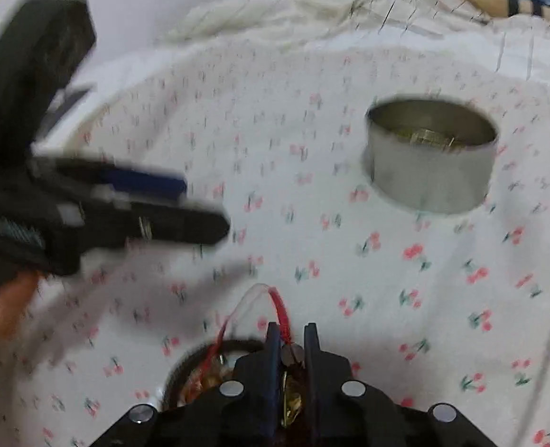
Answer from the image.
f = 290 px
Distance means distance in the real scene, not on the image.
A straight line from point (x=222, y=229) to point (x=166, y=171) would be 23 centimeters long.
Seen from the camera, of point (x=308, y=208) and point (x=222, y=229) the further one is point (x=308, y=208).
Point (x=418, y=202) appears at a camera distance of 17 centimeters.
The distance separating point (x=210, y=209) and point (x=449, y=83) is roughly 33 centimeters.
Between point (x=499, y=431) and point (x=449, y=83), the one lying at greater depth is point (x=449, y=83).
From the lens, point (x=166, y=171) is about 32 centimeters away.
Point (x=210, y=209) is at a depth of 12 centimeters.
